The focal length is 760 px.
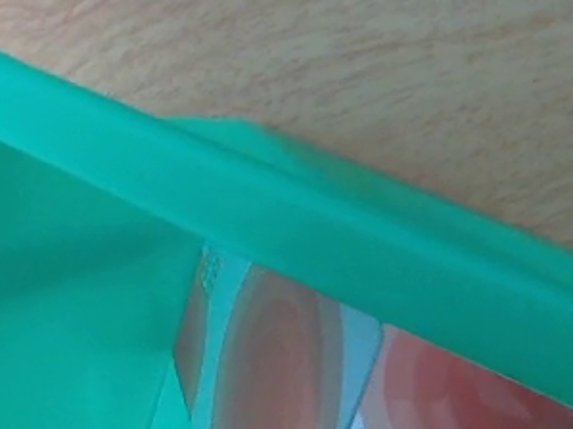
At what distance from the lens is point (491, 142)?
0.483 feet

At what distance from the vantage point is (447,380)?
0.470 feet

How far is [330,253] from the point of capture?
79 millimetres

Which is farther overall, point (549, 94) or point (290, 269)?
point (549, 94)

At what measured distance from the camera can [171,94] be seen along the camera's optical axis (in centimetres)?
17.6

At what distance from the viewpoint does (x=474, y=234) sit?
142mm

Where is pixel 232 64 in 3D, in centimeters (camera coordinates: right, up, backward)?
(-1.2, 3.4, -16.9)

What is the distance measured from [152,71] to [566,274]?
10.2cm

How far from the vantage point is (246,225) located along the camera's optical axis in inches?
3.25

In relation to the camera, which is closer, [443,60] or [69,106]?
[69,106]

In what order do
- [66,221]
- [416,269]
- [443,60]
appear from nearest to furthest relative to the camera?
[416,269] → [66,221] → [443,60]

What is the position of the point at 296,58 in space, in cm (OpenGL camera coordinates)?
(0.2, 3.4, -16.2)

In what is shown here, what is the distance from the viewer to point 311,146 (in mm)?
162

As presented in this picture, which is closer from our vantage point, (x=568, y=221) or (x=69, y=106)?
(x=69, y=106)

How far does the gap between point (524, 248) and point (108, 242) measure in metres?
0.08

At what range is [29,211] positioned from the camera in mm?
116

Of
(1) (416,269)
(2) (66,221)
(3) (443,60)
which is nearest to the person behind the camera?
(1) (416,269)

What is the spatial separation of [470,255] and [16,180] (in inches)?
2.72

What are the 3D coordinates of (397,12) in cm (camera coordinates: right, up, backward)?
(2.2, 4.1, -15.2)

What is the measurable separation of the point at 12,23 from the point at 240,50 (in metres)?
0.07

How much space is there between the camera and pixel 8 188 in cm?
11.0

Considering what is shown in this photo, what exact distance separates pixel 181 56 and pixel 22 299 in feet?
0.24

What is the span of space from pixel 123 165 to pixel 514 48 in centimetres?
8.7
